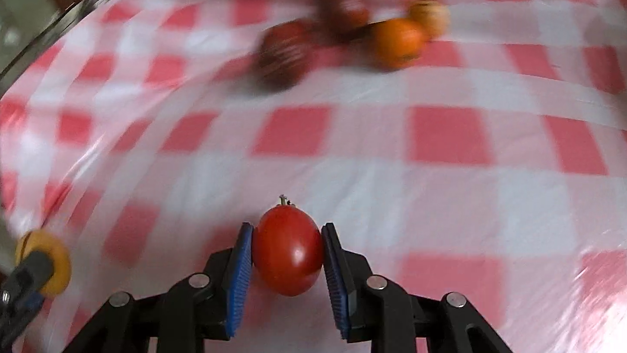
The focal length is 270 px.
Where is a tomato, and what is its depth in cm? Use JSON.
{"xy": [288, 243], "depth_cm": 10.5}
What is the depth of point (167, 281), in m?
0.148
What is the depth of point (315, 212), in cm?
14.9
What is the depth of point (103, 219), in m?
0.212
